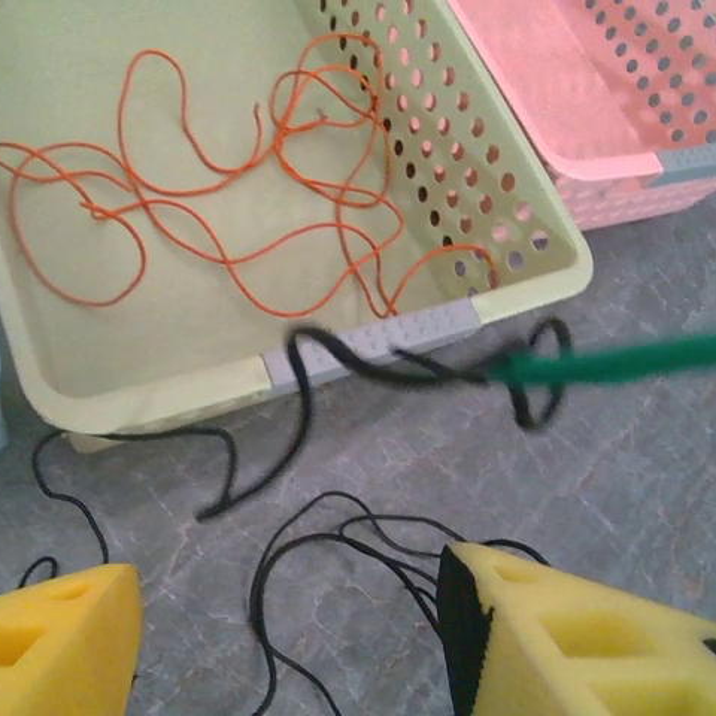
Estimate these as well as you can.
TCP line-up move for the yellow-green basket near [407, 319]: 38 millimeters right / 1 millimeter up
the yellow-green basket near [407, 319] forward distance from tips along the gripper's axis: 108 millimeters
